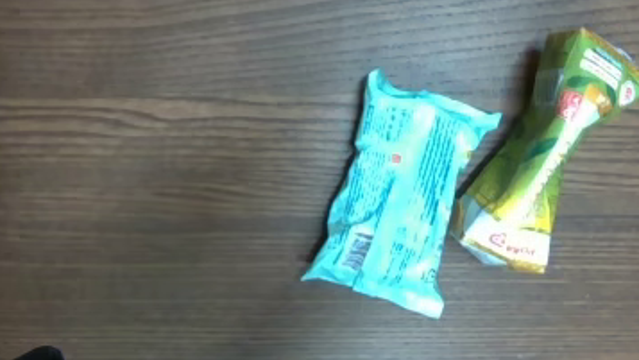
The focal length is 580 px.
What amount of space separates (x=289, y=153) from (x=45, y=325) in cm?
17.8

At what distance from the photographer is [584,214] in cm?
35.2

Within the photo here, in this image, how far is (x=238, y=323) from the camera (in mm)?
359

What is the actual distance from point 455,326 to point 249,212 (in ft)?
0.48

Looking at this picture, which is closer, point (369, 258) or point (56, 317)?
point (369, 258)

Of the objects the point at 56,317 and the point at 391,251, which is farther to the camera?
the point at 56,317

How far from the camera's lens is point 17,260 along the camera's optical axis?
35.8 cm

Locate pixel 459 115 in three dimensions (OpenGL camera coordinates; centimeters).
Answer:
(7.9, 3.6, -32.2)

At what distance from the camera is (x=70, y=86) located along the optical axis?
1.153 ft

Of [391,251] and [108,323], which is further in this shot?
[108,323]

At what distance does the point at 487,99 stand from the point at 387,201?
91mm

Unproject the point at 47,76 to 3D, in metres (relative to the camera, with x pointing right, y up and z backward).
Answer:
(-0.158, 0.061, -0.351)

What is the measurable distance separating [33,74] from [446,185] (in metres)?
0.25

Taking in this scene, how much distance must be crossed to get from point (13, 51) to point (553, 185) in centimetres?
31.4

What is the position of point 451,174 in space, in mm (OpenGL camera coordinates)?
(74, 3, -320)

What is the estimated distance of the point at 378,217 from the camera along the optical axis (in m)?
0.33

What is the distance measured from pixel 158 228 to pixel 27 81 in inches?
4.49

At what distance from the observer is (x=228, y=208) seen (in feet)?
1.16

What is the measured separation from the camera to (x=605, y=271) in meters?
0.35

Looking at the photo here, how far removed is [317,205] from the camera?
1.161 feet

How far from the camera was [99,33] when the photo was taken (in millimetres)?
349
